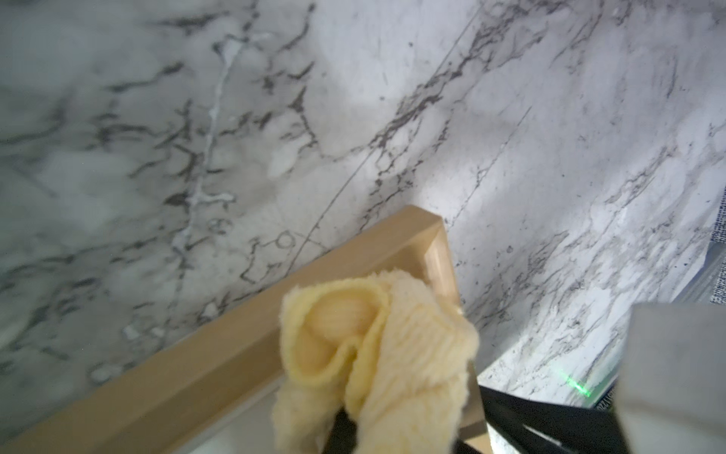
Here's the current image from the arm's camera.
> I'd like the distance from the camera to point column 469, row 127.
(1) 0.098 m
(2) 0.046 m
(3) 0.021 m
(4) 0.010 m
(1)
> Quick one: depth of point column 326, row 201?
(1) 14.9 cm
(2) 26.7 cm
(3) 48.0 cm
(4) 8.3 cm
(4)
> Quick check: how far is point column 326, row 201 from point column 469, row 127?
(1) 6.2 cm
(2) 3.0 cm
(1)
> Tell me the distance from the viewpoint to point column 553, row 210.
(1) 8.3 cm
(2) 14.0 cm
(2)
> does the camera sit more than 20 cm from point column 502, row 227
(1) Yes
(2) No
(2)
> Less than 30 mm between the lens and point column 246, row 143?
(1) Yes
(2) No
(2)
